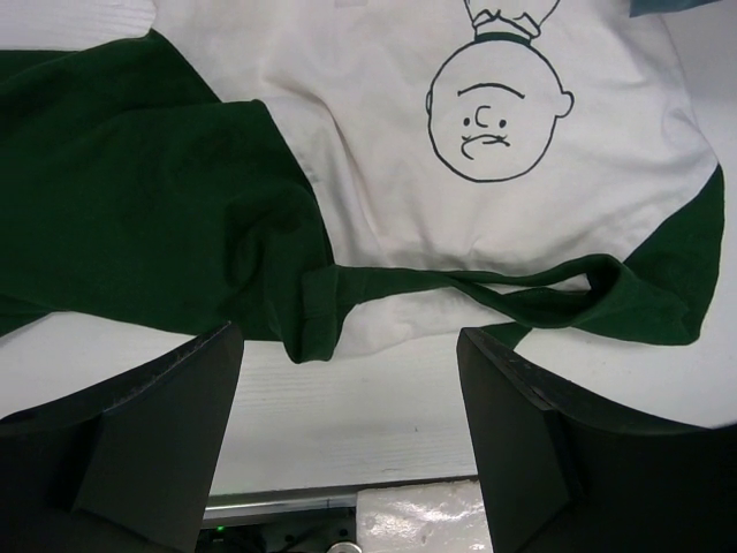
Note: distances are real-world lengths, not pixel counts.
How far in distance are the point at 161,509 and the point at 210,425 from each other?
0.030 meters

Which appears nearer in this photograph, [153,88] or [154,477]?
[154,477]

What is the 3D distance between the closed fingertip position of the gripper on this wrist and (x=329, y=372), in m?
0.179

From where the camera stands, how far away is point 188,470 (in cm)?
10.7

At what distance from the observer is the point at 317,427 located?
0.327 metres

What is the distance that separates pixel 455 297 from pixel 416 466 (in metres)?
0.137

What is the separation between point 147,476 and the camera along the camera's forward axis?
0.287 ft

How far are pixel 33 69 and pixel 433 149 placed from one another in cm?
23.0

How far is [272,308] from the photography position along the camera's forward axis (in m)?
0.264

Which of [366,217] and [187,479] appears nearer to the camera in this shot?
[187,479]

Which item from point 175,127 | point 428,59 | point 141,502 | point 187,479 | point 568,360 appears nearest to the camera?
point 141,502

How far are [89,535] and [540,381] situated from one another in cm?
8.7

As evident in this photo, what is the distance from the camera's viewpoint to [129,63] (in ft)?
0.808

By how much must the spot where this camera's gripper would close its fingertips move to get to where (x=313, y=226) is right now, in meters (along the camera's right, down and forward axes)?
(-0.025, -0.052, 0.124)

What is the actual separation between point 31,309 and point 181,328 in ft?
0.286

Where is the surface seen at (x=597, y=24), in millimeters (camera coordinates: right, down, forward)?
(147, -163, 280)

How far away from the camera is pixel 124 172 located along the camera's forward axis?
26.1 cm

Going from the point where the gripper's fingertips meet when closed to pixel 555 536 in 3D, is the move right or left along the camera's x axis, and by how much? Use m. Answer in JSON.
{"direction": "right", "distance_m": 0.038}

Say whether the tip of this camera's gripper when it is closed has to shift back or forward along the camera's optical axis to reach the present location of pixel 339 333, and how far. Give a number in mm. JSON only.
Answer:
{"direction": "forward", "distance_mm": 126}

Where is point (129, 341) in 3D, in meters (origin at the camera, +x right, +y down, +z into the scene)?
(-0.154, 0.038, 0.294)

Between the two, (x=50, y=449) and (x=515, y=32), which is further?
(x=515, y=32)

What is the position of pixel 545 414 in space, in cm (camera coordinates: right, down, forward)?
(3.2, 2.3, 7.8)

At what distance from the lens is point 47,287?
0.871 feet

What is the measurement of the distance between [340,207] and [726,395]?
1.223 ft

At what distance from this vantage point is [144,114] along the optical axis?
0.252 metres

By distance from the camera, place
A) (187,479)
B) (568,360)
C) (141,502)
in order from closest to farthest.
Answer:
(141,502), (187,479), (568,360)

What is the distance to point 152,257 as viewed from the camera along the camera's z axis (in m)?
0.272
